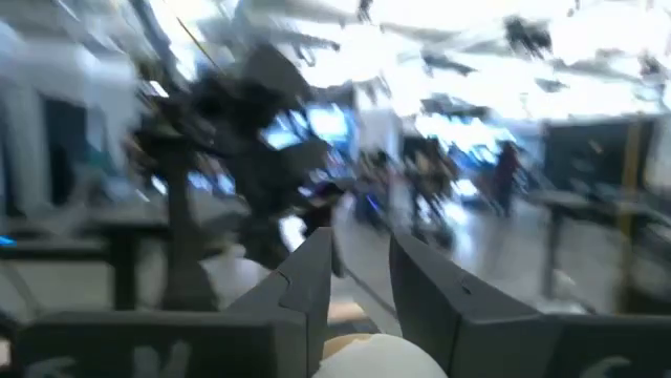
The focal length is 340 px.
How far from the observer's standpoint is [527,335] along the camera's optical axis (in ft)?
0.15

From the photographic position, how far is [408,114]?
4786mm

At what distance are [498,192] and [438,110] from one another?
1.40m

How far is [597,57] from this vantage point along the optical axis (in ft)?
11.35

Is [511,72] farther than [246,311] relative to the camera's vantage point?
Yes

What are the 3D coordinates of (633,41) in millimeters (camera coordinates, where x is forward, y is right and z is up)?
(3201, 2859, 1421)

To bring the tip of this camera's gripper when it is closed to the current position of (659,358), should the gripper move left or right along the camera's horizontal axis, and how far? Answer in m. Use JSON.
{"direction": "right", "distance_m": 0.025}

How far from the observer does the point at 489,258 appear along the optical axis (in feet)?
12.82

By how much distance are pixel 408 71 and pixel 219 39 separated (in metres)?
2.48

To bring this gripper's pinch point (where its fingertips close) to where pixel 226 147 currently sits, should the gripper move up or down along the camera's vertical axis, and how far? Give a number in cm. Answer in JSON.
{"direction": "up", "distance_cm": 6.3}

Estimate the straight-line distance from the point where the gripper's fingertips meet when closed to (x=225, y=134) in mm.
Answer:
275

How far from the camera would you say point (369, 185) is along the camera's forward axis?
17.064 ft

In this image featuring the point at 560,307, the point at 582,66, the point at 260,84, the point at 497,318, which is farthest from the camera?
the point at 582,66

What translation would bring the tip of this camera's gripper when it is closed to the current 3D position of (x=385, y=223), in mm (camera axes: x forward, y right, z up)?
(5130, 792, -473)

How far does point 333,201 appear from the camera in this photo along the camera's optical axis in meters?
0.36

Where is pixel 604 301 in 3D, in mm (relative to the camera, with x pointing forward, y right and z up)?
(2699, 2180, -888)

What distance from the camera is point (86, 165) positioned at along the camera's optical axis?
4311mm

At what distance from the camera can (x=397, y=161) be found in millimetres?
5015

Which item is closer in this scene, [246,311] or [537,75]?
[246,311]

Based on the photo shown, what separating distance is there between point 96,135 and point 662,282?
221.16 inches

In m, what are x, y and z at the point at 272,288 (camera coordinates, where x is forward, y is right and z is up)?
(0.066, -0.012, -0.019)

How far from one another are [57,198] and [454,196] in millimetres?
5258

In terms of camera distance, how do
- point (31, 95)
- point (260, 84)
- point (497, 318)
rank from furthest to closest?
point (31, 95)
point (260, 84)
point (497, 318)

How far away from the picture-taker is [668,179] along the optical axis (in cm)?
196.3

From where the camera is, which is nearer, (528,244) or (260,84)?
(260,84)

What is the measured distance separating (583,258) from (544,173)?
1865mm

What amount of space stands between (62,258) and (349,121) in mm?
4269
